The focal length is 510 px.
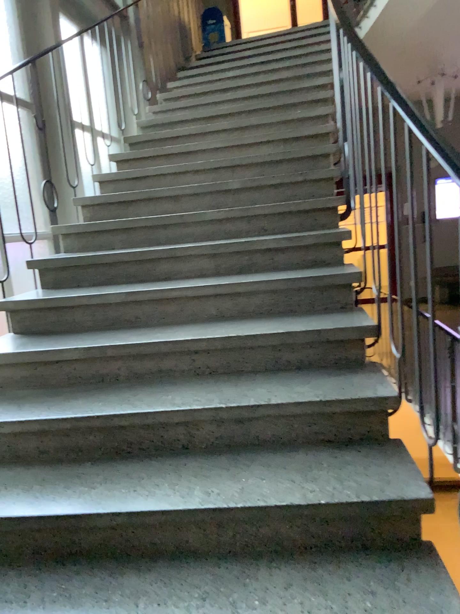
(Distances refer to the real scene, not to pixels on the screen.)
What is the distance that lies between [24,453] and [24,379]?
0.38 m

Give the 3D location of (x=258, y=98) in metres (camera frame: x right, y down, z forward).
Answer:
(0.25, -1.69, 4.26)

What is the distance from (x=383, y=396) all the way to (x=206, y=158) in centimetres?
230

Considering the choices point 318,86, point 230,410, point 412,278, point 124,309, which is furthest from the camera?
point 318,86

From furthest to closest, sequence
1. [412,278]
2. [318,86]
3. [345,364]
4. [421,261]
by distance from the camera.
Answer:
1. [318,86]
2. [345,364]
3. [412,278]
4. [421,261]

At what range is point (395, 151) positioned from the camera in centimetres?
149

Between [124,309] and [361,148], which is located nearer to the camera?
[361,148]

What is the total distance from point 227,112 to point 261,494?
344 centimetres

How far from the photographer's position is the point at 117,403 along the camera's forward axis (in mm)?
1711

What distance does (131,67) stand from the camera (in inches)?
169

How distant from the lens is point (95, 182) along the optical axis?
3.48m

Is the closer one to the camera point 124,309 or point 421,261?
point 421,261

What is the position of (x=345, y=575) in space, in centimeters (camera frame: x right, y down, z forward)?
(29, 68, 125)

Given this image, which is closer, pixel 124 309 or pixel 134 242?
pixel 124 309

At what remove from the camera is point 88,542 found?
142 centimetres

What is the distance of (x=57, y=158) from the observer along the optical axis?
11.9 ft

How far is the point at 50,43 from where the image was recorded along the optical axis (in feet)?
11.7

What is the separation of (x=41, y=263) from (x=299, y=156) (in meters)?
1.72

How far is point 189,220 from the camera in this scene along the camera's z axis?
9.28 feet

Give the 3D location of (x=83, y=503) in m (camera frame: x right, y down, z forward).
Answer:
(-0.40, 0.56, 1.39)

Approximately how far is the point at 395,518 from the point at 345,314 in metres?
0.86

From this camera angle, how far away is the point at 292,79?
441cm

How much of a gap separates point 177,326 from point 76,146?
7.00ft
